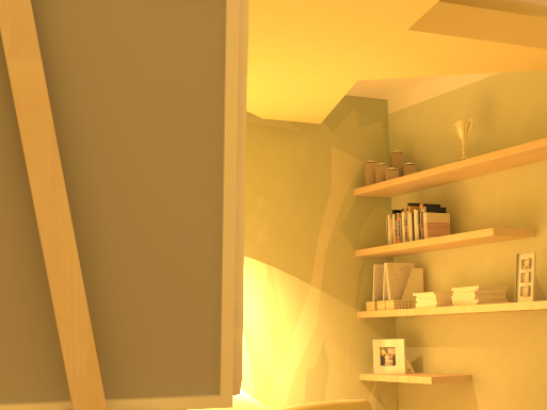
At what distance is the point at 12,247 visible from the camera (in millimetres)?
1467

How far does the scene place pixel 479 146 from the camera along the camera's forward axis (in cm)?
558

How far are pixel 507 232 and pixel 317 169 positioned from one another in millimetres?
1478

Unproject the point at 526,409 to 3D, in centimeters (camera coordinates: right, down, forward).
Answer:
(138, 112, 512)

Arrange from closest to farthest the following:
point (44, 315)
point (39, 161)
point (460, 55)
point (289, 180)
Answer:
1. point (39, 161)
2. point (44, 315)
3. point (460, 55)
4. point (289, 180)

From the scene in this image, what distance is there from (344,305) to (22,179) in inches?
186

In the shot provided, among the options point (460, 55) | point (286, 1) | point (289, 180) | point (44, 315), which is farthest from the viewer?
point (289, 180)

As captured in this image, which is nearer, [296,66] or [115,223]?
[115,223]

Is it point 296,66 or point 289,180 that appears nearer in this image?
point 296,66

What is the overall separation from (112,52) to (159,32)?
8 cm

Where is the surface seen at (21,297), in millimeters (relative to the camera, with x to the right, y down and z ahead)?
(-395, 146, 1477)

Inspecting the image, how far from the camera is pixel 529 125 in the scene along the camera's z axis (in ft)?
17.1

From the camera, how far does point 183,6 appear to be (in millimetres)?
1497

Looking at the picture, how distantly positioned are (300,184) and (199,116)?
14.8 ft

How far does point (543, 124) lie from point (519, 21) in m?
0.84

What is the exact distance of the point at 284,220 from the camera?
5.93m

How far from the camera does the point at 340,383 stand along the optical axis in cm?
597

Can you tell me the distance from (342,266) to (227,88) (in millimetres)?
4645

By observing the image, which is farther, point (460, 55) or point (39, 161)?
point (460, 55)

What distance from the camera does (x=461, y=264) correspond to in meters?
5.67

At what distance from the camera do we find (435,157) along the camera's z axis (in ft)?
19.5

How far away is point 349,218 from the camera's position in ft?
20.2

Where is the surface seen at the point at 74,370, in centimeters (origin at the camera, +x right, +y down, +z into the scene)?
(-30, 25, 141)
